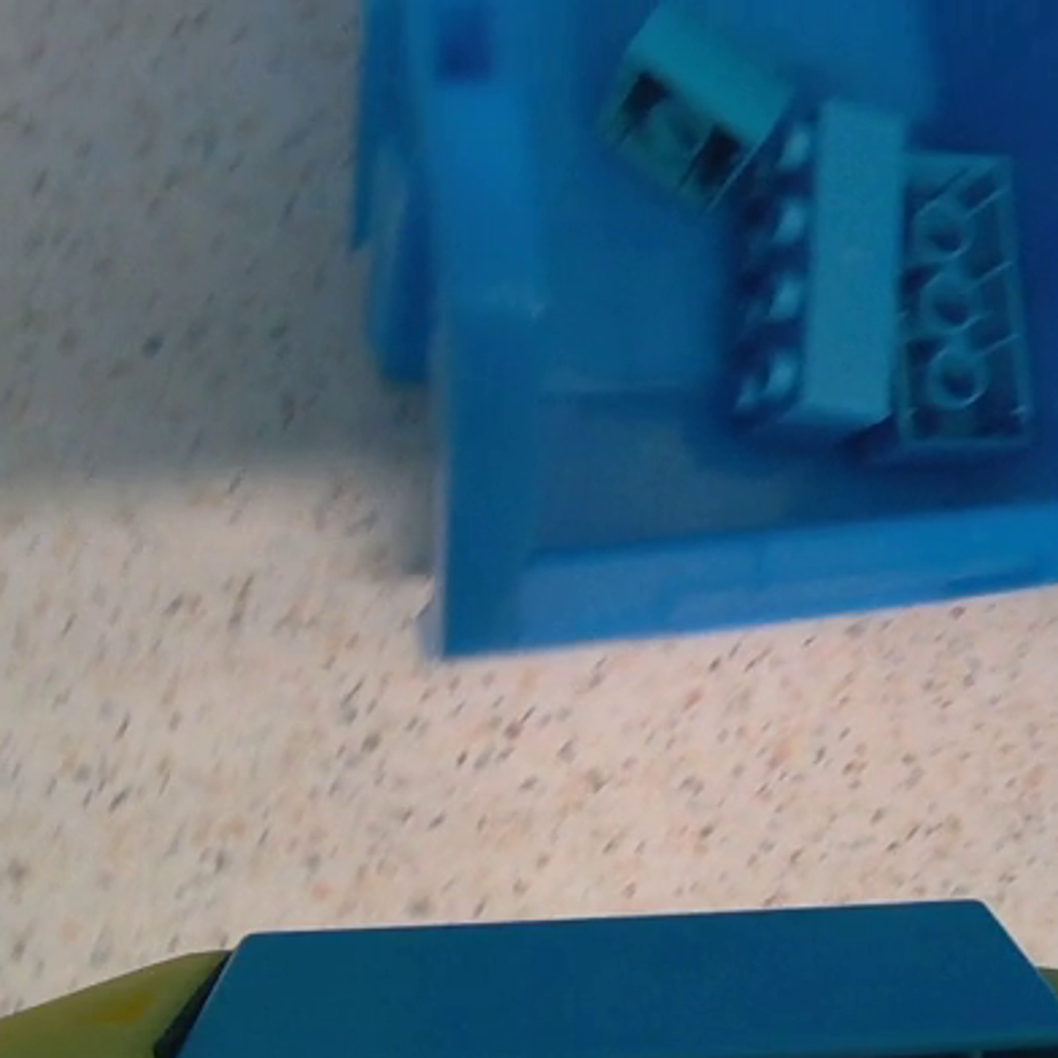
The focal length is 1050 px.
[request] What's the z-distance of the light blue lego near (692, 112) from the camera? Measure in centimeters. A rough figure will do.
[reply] Its depth is about 21 centimeters.
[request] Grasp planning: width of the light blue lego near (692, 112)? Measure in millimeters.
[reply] Approximately 31 millimeters.
